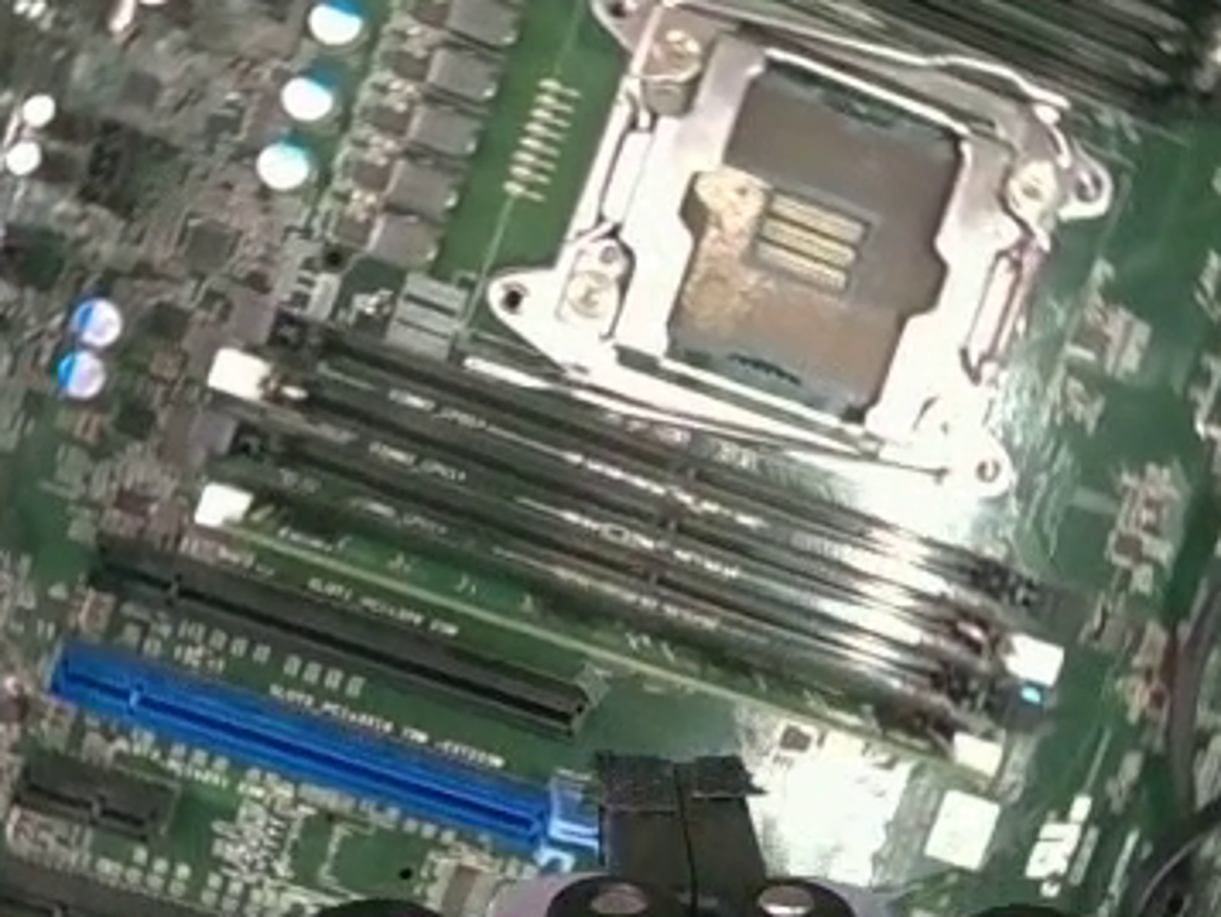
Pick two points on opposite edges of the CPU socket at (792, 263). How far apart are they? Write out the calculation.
Real size ≈ 7.5 cm
Opposite edges: (745, 436), (855, 37)
Size in the image = √((855 − 745)² + (436 − 37)²) = 414 px
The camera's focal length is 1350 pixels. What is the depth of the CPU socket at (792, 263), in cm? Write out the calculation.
Distance from the camera = focal length × real size / size in the image = 1350 × 7.5 / 414 = 24.5 cm
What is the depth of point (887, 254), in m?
0.247
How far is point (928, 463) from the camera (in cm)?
25.1
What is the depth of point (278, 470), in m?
0.238
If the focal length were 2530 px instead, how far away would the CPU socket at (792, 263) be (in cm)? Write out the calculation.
Distance from the camera = focal length × real size / size in the image = 2530 × 7.5 / 414 = 45.8 cm
